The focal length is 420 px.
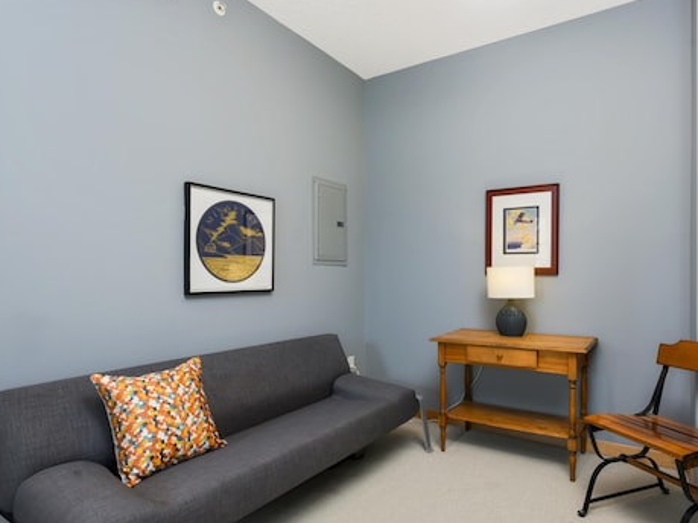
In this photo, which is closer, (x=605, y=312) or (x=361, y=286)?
(x=605, y=312)

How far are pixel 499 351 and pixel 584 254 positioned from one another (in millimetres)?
894

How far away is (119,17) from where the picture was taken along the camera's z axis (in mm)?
2194

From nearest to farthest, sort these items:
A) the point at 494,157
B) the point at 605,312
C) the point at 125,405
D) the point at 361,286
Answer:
the point at 125,405 → the point at 605,312 → the point at 494,157 → the point at 361,286

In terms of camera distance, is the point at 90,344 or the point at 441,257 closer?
the point at 90,344

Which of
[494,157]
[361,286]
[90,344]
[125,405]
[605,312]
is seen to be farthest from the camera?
[361,286]

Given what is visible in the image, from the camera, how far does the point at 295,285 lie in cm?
307

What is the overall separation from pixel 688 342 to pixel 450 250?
5.44 ft

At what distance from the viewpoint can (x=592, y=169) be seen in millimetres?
2601

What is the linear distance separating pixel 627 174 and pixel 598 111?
0.46 meters

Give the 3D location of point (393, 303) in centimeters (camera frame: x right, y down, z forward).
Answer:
(39, 36, 352)

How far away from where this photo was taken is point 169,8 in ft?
7.87

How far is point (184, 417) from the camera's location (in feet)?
5.99

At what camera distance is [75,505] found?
1.36 m

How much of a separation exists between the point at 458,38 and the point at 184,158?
2.06m

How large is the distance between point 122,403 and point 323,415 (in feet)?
3.28

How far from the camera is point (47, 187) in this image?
6.39ft

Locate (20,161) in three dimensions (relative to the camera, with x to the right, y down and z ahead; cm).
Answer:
(-130, -39, 188)

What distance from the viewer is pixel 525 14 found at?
2.68 metres

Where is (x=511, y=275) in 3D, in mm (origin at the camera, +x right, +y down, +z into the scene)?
(1053, 96, 2580)

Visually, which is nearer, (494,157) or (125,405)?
(125,405)

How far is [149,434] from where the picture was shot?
171cm

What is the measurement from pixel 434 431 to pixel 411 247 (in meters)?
1.44
